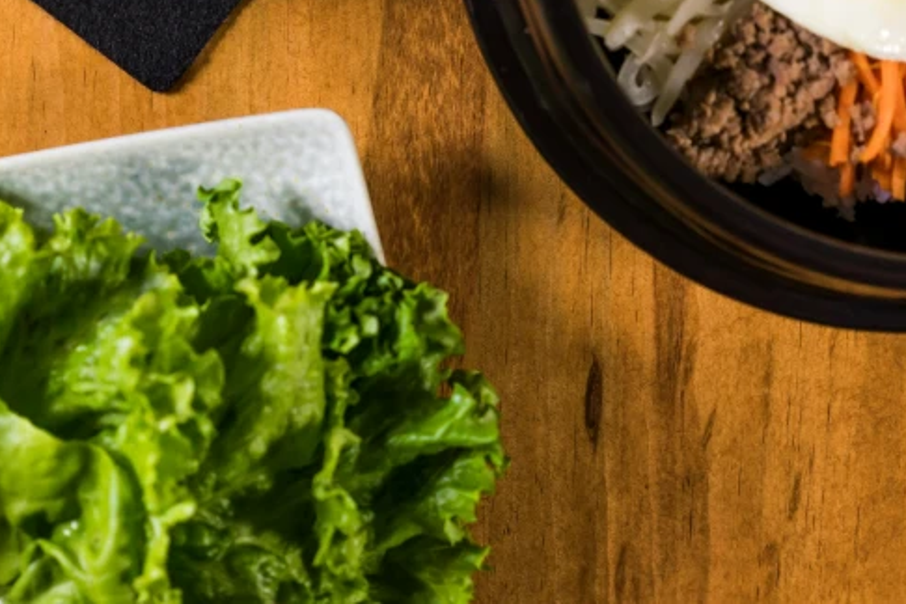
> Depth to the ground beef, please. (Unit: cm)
44.2cm.
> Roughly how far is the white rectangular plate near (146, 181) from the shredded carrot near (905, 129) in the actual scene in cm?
16.9cm.
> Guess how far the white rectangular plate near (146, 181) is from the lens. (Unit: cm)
45.5cm.
